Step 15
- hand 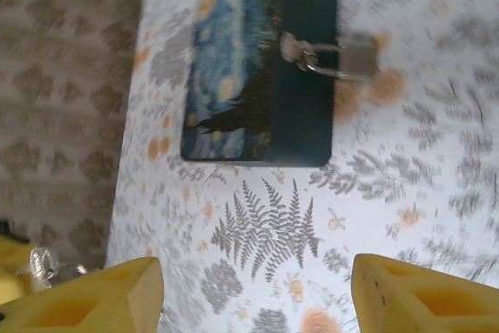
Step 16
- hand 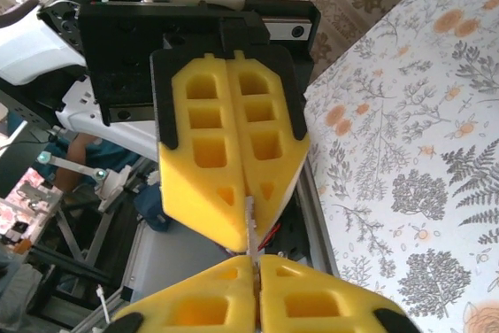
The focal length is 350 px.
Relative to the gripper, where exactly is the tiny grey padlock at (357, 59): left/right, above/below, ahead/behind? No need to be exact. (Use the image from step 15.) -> 8cm right, 2cm up, 20cm forward
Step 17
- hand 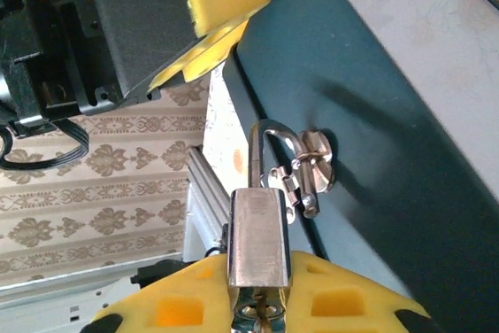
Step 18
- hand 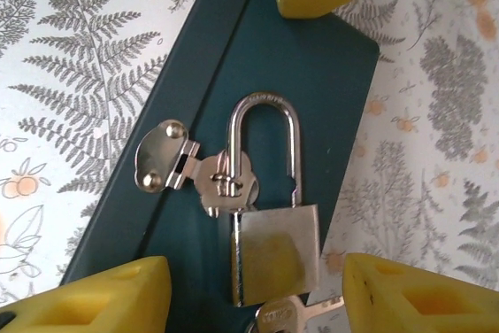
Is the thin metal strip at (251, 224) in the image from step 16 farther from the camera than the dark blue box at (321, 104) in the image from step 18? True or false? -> False
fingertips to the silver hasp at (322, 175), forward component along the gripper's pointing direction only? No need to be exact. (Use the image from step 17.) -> 2cm
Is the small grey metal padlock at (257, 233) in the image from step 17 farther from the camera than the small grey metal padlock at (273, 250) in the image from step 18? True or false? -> False
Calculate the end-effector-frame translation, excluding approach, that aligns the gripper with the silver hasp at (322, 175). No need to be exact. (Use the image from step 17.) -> 2cm right, 2cm up
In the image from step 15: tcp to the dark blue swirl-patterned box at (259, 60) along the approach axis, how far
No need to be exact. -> 20cm
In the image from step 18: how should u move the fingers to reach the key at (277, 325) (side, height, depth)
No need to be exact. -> 1cm right, 3cm down, 1cm forward
